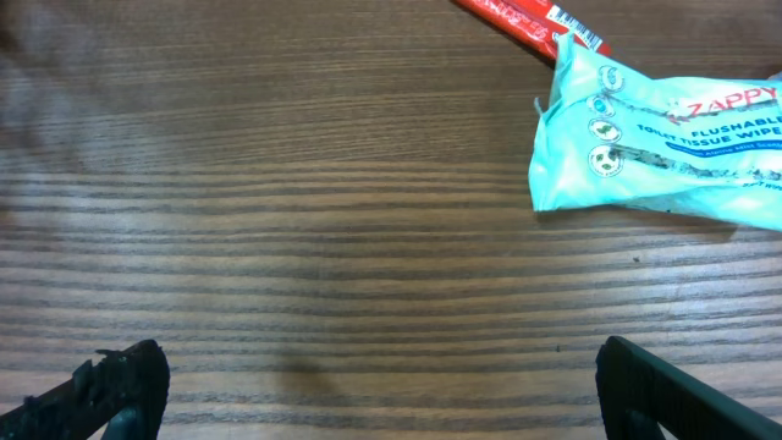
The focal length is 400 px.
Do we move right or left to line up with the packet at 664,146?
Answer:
right
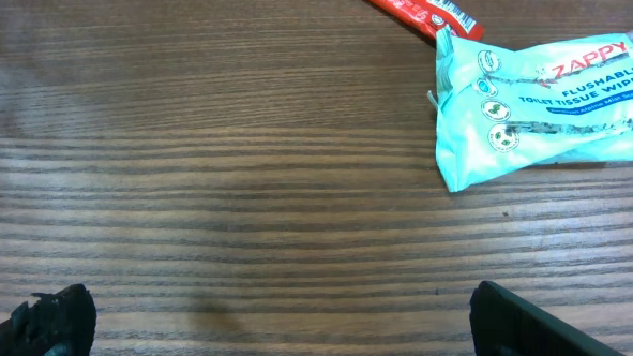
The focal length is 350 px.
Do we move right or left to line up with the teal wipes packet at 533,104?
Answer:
right
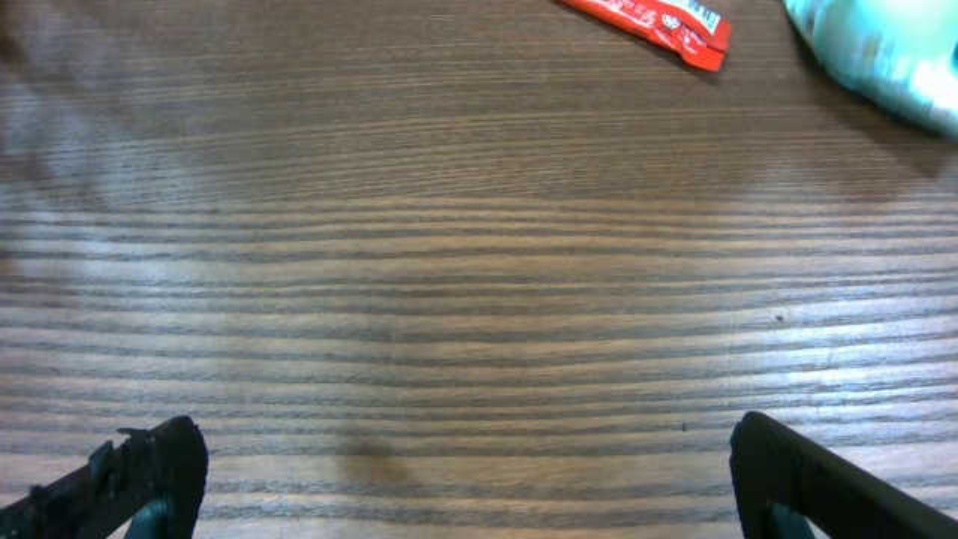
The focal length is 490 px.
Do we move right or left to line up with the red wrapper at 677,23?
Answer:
right
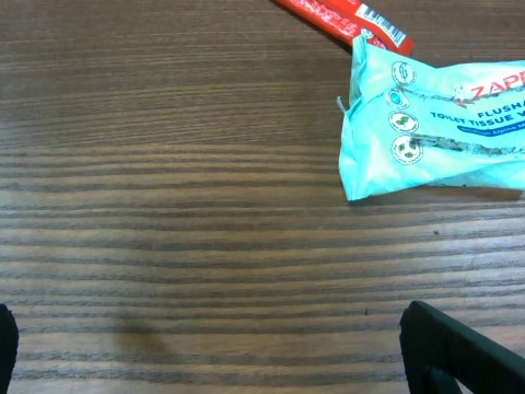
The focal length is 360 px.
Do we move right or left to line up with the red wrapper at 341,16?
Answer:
right
